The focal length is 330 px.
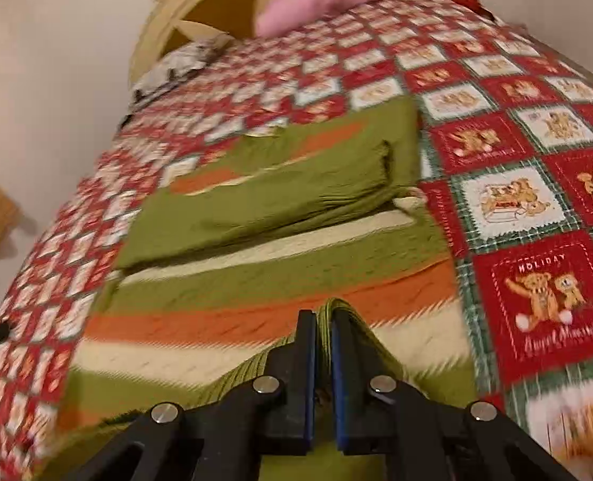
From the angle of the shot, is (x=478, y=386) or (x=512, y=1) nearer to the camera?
(x=478, y=386)

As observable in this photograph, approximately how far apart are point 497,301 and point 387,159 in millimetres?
162

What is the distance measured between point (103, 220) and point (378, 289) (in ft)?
2.070

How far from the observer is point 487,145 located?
0.881 ft

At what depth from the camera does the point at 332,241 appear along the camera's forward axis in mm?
269

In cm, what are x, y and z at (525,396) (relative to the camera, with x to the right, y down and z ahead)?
(11.9, 8.4, 12.7)

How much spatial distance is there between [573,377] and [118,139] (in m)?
1.611

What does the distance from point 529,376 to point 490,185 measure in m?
0.163

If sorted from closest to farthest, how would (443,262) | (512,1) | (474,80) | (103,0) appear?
1. (443,262)
2. (474,80)
3. (512,1)
4. (103,0)

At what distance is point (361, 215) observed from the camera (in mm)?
274

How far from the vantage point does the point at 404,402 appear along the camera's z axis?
0.217 ft

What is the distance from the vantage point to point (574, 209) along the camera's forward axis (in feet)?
0.592

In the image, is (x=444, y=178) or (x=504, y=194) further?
(x=444, y=178)

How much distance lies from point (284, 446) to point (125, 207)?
2.145ft

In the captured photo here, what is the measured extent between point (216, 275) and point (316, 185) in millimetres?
129

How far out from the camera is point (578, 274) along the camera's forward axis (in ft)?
0.491

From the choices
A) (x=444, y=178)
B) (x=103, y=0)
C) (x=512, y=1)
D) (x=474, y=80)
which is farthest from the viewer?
(x=103, y=0)

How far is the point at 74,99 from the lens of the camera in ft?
6.023

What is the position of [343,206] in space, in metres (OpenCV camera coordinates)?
(0.040, -0.029, 0.277)

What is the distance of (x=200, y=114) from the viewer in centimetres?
78.6

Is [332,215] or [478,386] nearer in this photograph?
[478,386]

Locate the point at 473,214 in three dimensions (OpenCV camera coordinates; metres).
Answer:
(0.135, -0.019, 0.224)

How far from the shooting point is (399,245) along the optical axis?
23.0 cm
